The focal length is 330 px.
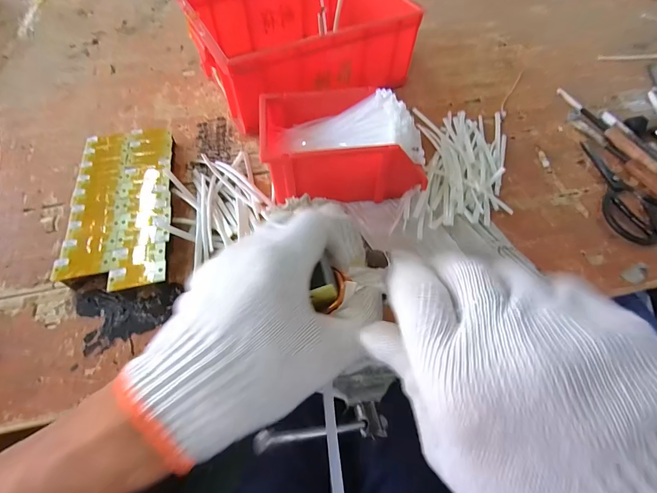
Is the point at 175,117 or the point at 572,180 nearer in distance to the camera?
the point at 572,180

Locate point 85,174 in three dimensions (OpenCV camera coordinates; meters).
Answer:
(-0.393, -0.116, 0.540)

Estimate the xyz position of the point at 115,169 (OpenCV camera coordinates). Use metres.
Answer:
(-0.351, -0.127, 0.549)

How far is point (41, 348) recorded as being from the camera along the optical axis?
1.375 feet

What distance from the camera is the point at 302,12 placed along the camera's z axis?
32.54 inches

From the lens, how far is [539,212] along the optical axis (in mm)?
548

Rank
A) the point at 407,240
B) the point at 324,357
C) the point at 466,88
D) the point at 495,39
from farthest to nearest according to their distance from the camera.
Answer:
the point at 495,39, the point at 466,88, the point at 407,240, the point at 324,357

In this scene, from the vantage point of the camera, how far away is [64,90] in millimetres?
723

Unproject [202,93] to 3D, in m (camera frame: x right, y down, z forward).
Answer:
(-0.278, -0.339, 0.737)

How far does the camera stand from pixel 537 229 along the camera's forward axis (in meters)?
0.527

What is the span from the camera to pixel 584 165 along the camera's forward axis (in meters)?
0.626

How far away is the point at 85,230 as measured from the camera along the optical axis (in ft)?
1.556

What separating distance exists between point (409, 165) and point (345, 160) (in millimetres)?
98

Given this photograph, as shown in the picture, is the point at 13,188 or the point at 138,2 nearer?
the point at 13,188

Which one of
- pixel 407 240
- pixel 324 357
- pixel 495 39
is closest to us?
pixel 324 357

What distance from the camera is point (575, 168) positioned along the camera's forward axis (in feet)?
2.040

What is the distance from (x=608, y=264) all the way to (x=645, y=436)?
501 mm

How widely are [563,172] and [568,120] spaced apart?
16.1 cm

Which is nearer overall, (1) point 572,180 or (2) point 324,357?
(2) point 324,357

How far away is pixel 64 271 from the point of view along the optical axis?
0.444 m

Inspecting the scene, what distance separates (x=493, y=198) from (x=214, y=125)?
1.781 ft

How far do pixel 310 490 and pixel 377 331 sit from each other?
0.410 metres

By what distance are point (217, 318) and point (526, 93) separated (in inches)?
33.57
